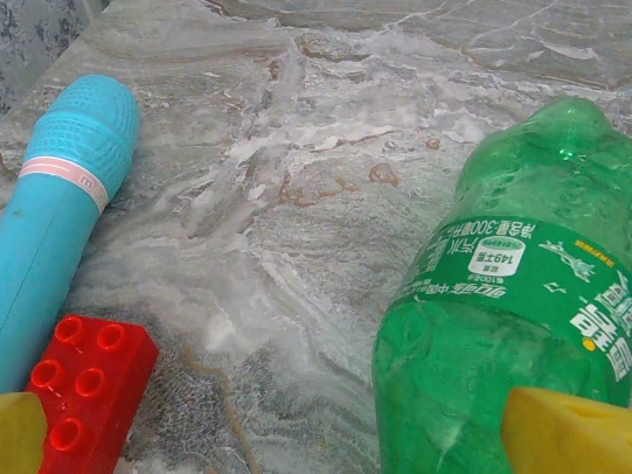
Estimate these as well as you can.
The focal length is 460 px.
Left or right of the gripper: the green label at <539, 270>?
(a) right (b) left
a
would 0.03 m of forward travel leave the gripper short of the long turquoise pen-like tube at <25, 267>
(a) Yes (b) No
a
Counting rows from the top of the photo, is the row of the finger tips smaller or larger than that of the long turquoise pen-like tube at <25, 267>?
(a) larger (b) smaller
a
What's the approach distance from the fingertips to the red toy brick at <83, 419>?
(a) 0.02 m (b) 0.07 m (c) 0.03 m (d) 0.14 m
c
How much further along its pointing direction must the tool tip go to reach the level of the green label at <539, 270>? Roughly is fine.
0.03 m
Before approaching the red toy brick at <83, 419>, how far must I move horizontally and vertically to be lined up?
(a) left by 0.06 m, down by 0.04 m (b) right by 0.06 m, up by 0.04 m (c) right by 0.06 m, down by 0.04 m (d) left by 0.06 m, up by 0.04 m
a
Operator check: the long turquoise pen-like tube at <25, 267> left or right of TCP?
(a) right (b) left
b
